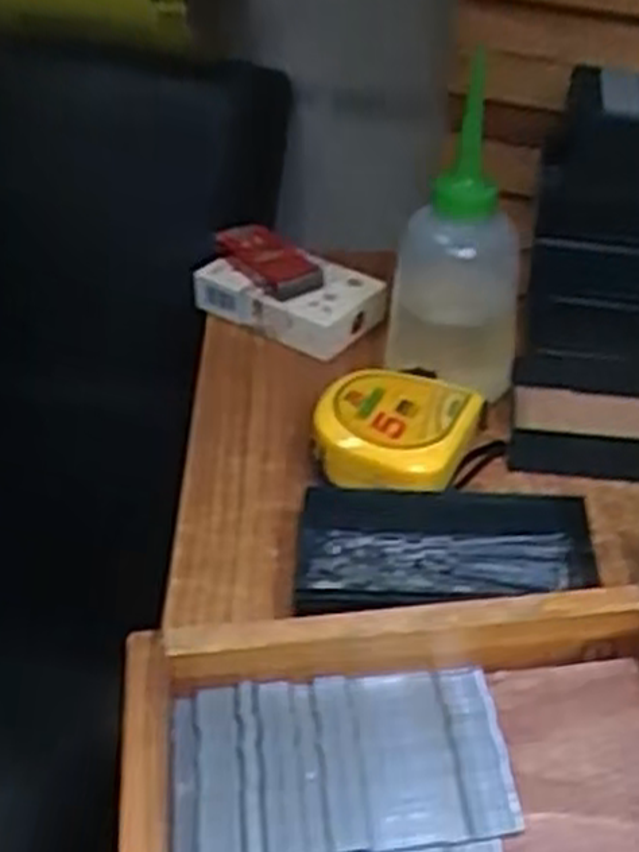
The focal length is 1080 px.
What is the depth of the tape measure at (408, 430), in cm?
48.8
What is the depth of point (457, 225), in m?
0.491
